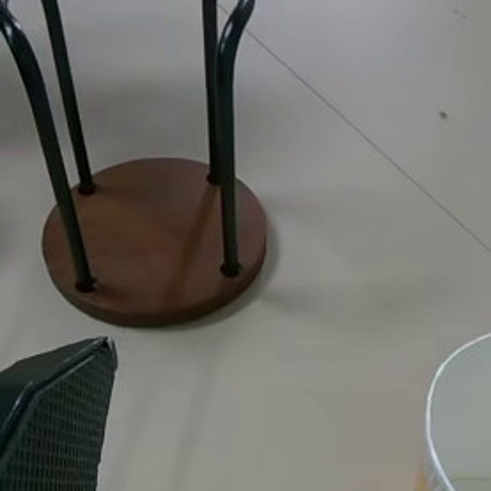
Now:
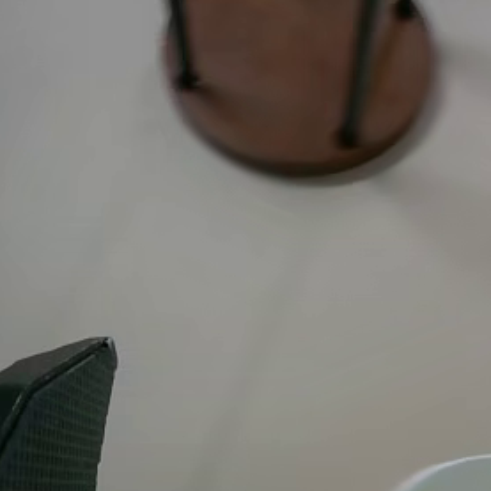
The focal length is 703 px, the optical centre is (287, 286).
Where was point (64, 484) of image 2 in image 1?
on the gripper
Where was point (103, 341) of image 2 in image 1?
on the gripper
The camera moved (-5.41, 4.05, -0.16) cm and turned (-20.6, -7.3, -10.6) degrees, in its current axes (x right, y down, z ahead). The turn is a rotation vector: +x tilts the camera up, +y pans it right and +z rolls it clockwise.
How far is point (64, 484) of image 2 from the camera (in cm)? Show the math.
Match in image 1: it moves with the camera, so can't triangulate
Depth: about 8.2 cm
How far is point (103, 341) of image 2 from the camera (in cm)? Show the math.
Match in image 1: it moves with the camera, so can't triangulate
Depth: about 10.1 cm
